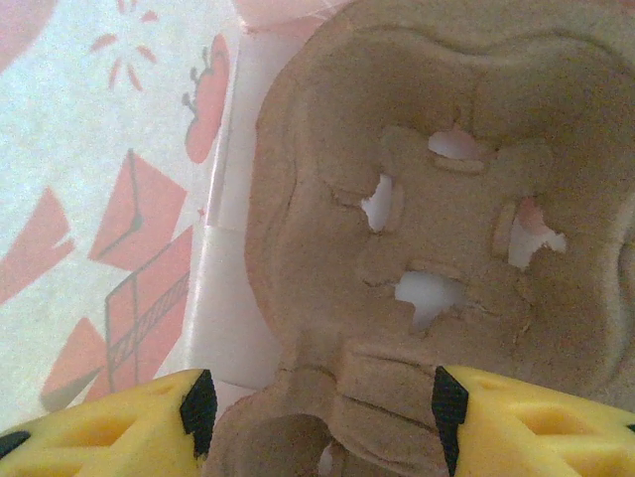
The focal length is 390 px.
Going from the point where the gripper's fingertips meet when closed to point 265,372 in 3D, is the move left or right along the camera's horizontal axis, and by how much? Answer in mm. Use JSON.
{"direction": "left", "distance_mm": 23}

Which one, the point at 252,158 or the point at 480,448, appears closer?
the point at 480,448

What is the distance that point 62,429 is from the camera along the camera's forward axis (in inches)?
2.53

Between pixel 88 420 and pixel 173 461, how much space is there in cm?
1.7

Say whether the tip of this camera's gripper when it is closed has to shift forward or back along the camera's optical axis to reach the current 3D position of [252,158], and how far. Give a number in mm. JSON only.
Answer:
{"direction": "forward", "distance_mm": 52}

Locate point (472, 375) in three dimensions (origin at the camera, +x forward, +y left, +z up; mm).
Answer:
(83, -33, -30)

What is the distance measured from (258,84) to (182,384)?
0.350ft

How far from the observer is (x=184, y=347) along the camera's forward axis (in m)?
0.155

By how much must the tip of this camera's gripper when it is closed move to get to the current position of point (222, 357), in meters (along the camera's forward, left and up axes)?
(0.062, 0.040, -0.012)

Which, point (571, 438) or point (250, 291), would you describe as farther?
point (250, 291)

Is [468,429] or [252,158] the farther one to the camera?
[252,158]

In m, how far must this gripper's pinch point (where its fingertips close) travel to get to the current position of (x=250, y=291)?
0.067

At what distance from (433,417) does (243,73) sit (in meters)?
0.130

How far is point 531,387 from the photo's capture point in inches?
3.05

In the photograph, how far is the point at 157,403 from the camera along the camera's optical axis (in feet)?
0.236

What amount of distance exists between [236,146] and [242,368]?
0.087 m

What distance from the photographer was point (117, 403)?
7.2cm

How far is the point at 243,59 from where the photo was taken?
14.1 centimetres

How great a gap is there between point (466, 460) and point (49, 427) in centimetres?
7.8

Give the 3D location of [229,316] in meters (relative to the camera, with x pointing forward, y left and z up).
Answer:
(0.153, 0.036, -0.031)

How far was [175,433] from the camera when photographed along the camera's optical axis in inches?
2.84

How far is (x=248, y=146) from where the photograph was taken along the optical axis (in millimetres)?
145

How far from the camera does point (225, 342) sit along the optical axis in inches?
6.08

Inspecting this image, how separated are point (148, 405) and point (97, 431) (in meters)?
0.010

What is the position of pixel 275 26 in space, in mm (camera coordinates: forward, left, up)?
(140, 16, 77)
